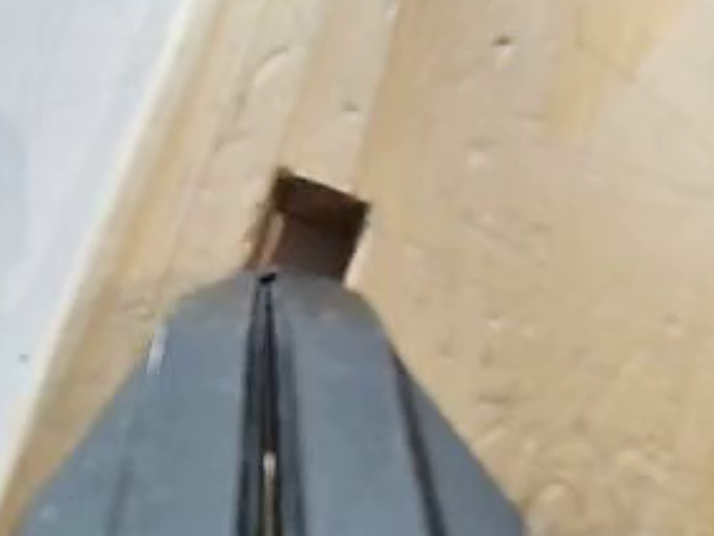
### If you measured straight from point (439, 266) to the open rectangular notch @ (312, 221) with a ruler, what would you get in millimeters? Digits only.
19

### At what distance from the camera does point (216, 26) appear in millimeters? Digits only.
105

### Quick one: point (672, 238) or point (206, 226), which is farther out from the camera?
point (672, 238)

